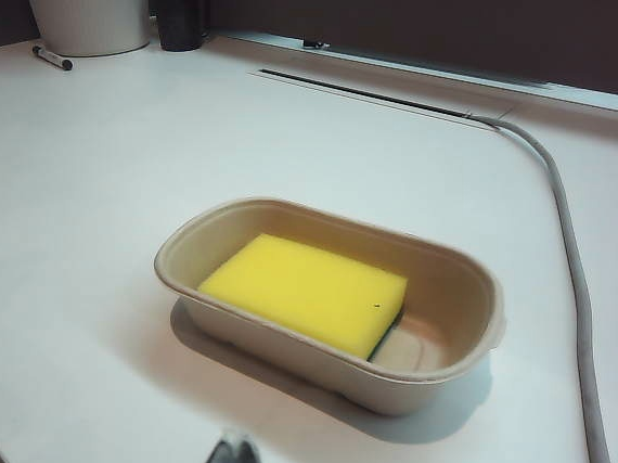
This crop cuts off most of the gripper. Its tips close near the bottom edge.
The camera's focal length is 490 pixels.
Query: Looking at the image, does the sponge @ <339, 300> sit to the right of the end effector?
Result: yes
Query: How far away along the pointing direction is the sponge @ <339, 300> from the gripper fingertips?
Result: 0.155 metres in the pointing direction.
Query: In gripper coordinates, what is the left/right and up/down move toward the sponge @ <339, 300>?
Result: Move 0.040 metres right and 0.078 metres down.
